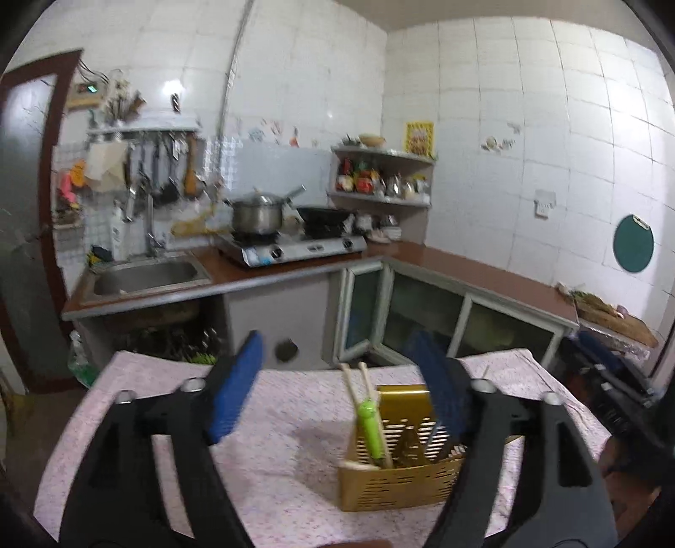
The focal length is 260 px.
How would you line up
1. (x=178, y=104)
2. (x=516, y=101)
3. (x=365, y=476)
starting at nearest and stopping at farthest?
1. (x=365, y=476)
2. (x=178, y=104)
3. (x=516, y=101)

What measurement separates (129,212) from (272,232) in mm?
645

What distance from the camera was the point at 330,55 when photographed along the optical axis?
1421 mm

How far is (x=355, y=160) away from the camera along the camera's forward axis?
5.735 ft

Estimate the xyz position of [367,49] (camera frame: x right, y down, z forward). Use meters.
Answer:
(0.257, -1.867, 1.608)

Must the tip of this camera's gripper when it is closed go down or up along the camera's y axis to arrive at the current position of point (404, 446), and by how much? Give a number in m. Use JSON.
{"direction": "down", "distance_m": 0.185}

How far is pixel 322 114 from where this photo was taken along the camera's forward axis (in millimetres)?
1574

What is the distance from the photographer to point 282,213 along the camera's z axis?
115.6 cm

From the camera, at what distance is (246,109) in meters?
1.216

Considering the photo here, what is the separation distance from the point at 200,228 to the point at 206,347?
618 millimetres

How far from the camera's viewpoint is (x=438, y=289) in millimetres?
1290

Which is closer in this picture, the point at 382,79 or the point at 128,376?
the point at 128,376

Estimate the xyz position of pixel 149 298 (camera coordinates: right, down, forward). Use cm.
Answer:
(-59.7, 9.1, 66.7)

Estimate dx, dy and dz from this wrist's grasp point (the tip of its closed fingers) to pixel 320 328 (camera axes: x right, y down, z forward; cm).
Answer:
(-8.9, 27.8, 125.3)

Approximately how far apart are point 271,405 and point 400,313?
4.004 feet

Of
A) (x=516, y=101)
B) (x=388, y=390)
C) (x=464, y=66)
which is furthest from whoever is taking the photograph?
(x=464, y=66)

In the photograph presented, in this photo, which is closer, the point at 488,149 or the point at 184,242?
the point at 184,242

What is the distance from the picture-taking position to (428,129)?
1.687 metres

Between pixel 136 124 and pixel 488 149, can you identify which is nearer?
pixel 136 124

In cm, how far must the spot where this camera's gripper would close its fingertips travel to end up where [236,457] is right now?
31.1

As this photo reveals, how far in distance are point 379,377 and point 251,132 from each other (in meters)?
1.407

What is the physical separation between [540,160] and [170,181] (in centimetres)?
205.8

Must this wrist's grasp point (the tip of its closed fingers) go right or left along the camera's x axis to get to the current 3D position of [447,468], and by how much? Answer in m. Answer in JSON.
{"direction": "right", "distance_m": 0.116}

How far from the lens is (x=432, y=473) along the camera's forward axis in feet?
0.637

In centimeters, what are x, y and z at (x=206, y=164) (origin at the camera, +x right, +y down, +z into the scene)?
(-68.4, -55.2, 116.0)

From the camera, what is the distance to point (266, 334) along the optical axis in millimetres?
1126

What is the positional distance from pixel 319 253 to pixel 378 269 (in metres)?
0.419
